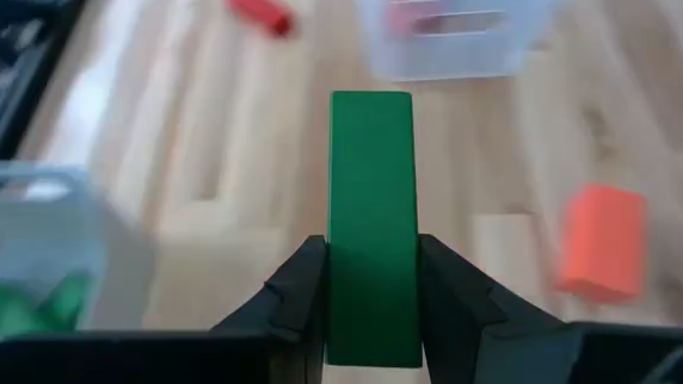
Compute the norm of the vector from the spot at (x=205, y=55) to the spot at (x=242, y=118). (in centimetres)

8.7 cm.

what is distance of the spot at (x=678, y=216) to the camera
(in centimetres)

24.4 cm.

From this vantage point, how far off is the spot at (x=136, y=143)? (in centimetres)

31.3 cm.

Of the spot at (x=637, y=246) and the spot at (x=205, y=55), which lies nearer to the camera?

The spot at (x=637, y=246).

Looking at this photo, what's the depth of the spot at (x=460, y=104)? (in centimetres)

29.9 cm.

